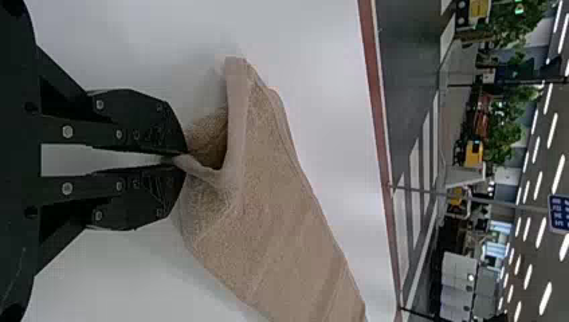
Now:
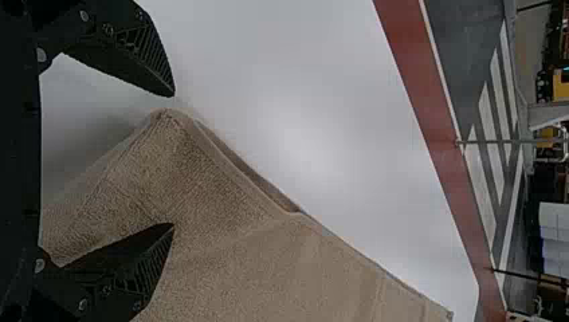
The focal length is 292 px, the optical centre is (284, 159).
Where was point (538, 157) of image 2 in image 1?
[448, 212]
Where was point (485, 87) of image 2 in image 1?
[416, 143]
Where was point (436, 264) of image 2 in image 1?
[371, 275]
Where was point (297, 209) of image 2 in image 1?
moved
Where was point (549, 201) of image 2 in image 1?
[451, 252]
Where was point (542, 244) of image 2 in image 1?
[441, 290]
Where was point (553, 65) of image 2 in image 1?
[468, 136]
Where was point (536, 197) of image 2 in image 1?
[442, 247]
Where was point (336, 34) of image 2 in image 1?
[335, 55]
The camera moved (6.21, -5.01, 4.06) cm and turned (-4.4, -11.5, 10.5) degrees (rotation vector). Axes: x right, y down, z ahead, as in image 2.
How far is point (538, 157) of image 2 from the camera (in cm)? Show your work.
Match in image 1: (448, 212)
Lens distortion: small
Corrected for the turn = (448, 212) rotated by (4.4, 11.5, -10.5) degrees = (541, 155)
Shift in x = 541 - 538 = 3 px, too small to triangulate
Depth ≈ 699.9 cm
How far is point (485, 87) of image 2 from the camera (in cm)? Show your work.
Match in image 1: (416, 143)
Lens distortion: small
Corrected for the turn = (416, 143) rotated by (4.4, 11.5, -10.5) degrees = (488, 84)
Shift in x = 488 - 485 = 3 px, too small to triangulate
Depth ≈ 409.4 cm
